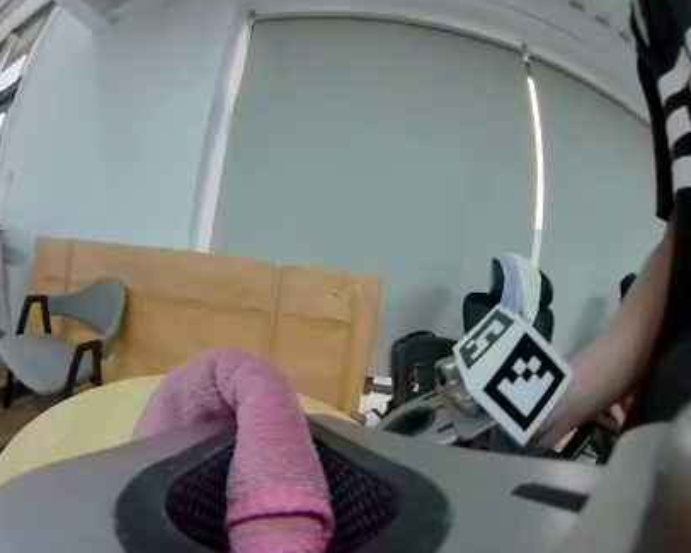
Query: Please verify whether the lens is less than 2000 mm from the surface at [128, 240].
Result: Yep.
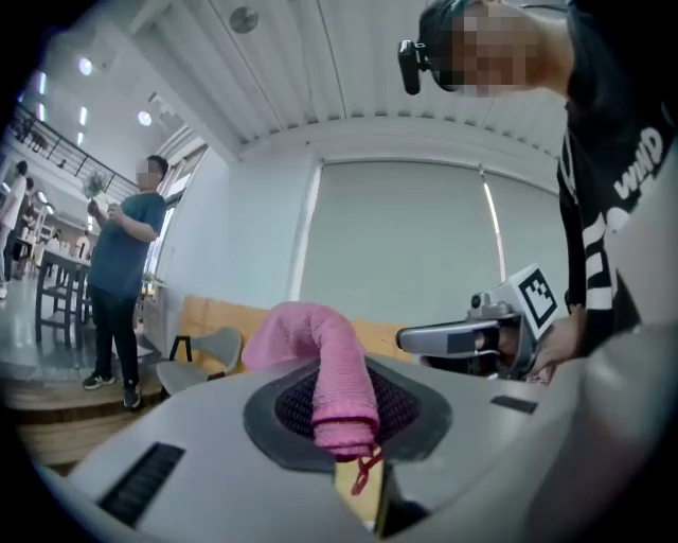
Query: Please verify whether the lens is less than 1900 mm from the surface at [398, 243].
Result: Yep.
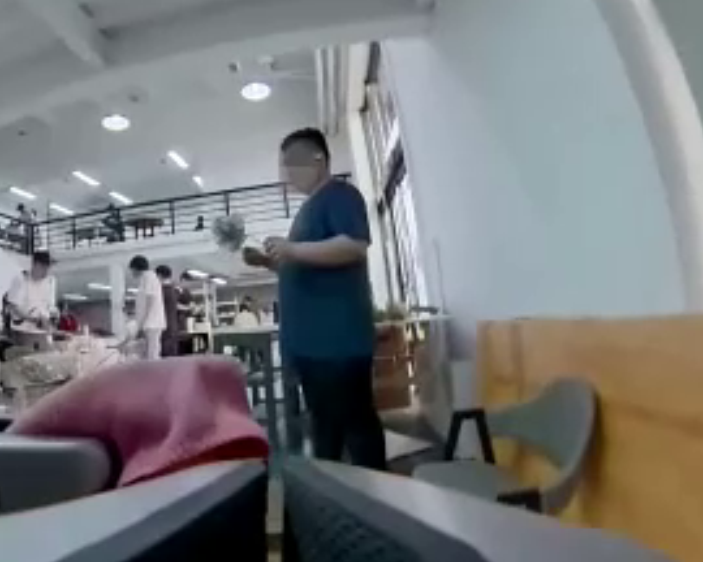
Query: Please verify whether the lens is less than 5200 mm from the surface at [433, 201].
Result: Yep.
